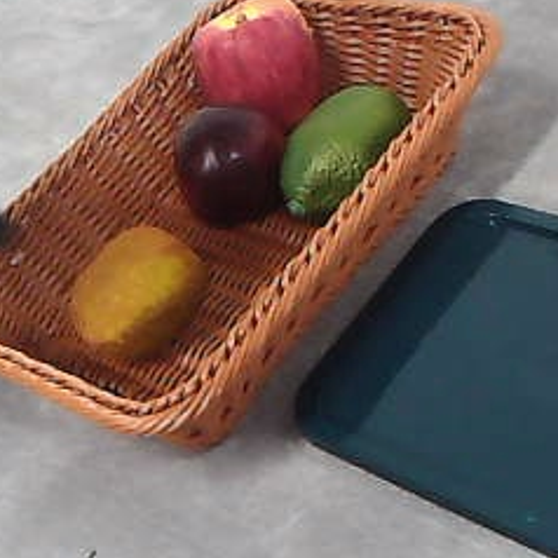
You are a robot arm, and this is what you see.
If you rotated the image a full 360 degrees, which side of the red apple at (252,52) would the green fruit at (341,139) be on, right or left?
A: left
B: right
B
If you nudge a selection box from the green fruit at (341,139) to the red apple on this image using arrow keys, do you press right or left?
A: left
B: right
A
